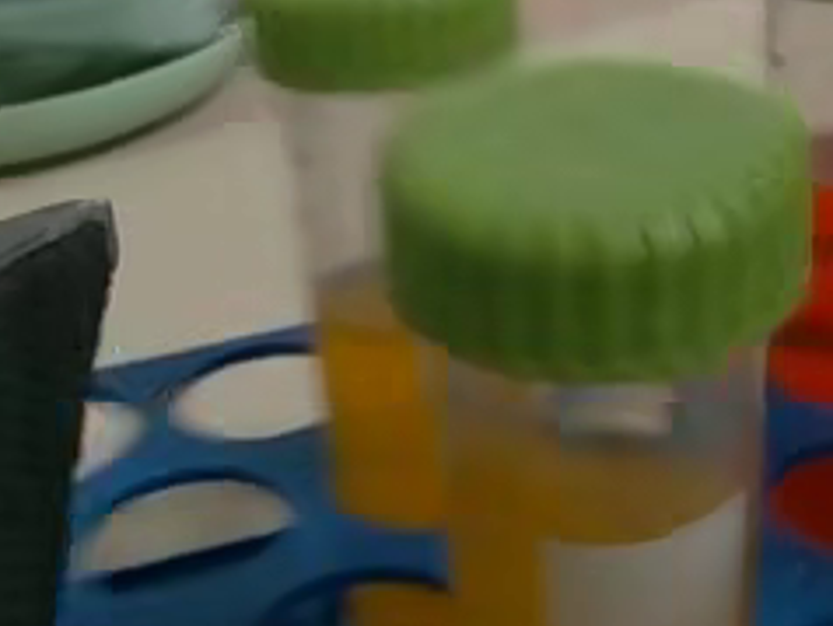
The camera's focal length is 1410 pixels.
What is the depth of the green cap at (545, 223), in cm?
10.6
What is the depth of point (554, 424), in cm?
10.7
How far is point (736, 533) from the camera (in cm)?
11.6
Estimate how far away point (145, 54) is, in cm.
46.6
